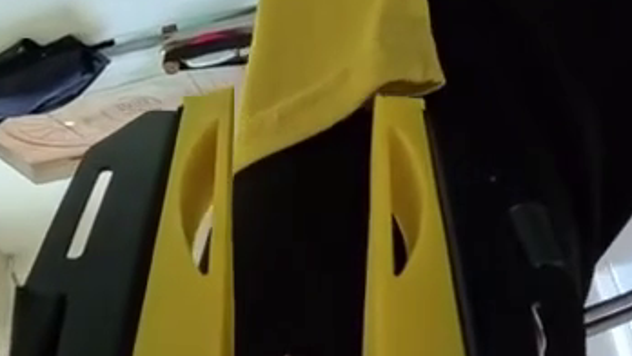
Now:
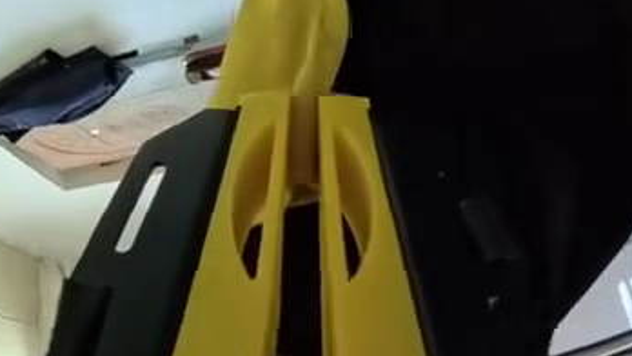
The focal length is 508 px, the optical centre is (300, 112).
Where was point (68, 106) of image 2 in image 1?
[44, 96]
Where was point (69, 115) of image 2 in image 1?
[45, 105]
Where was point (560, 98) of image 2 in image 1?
[599, 43]
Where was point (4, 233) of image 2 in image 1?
out of view
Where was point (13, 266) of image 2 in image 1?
out of view
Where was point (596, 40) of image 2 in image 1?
out of view
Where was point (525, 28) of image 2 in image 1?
out of view
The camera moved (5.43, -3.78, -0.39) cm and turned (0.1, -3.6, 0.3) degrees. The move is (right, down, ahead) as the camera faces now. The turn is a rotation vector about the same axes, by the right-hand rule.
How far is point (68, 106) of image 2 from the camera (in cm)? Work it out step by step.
Match in image 1: (44, 96)
Lens distortion: too large to triangulate
Depth ≈ 242.1 cm
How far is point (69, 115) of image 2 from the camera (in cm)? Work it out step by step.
Match in image 1: (45, 105)
Lens distortion: too large to triangulate
Depth ≈ 249.4 cm
